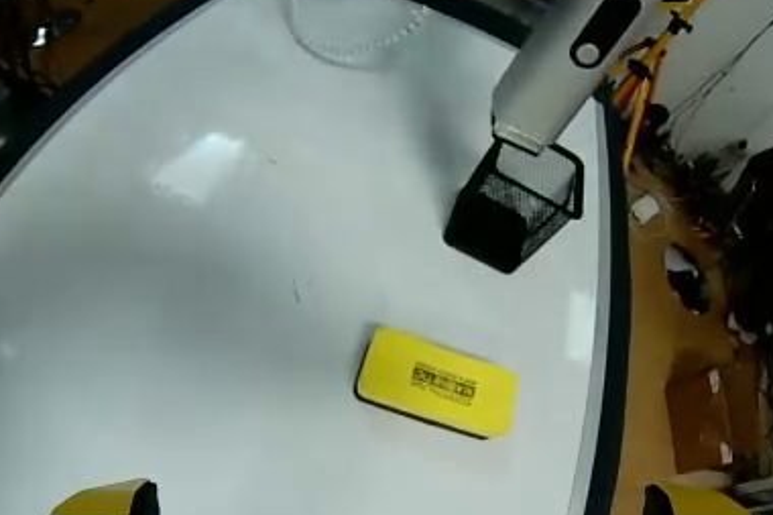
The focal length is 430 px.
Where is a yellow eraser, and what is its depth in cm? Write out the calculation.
Pixel: (415, 377)
Edge pixels: (428, 420), (451, 350)
Apparent span = sqrt((451 - 428)**2 + (420 - 350)**2) = 74 px
True span ~ 5.0 cm
Distance = focal length * true span / apparent span = 430 * 5.0 / 74 = 29.1 cm
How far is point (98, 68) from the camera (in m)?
0.341
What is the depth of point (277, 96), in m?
0.387
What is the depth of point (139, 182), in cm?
30.4
